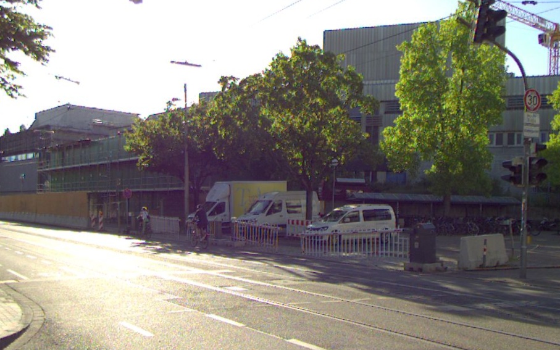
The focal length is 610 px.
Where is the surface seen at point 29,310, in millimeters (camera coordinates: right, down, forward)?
(-3841, 1990, 8877)

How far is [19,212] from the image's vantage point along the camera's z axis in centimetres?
6776

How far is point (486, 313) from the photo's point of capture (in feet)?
32.3

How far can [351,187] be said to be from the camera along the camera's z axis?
179 feet

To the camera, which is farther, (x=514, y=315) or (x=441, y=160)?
(x=441, y=160)

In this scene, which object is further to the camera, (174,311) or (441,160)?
(441,160)

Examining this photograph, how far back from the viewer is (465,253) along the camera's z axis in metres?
19.8

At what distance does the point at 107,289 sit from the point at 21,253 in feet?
28.5

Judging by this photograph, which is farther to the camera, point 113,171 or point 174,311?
point 113,171

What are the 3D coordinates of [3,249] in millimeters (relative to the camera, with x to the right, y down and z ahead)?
(-9384, 2427, 19723)

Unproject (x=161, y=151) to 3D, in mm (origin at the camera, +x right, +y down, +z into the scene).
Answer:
(-7967, -1518, 40210)

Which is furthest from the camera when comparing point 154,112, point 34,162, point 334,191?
point 34,162

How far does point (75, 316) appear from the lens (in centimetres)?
820

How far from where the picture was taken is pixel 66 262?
15.7 meters

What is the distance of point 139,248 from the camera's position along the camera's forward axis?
2154 centimetres

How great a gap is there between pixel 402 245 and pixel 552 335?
12.0 m

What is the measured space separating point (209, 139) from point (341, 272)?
27436 millimetres

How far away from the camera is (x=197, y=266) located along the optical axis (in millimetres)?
15942

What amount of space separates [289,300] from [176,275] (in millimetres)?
4271

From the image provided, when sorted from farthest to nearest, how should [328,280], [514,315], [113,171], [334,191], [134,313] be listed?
[113,171] → [334,191] → [328,280] → [514,315] → [134,313]

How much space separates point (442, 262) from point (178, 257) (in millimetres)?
8598

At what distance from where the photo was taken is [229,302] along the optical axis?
9.92 m

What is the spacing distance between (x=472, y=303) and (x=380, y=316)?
2.75 metres
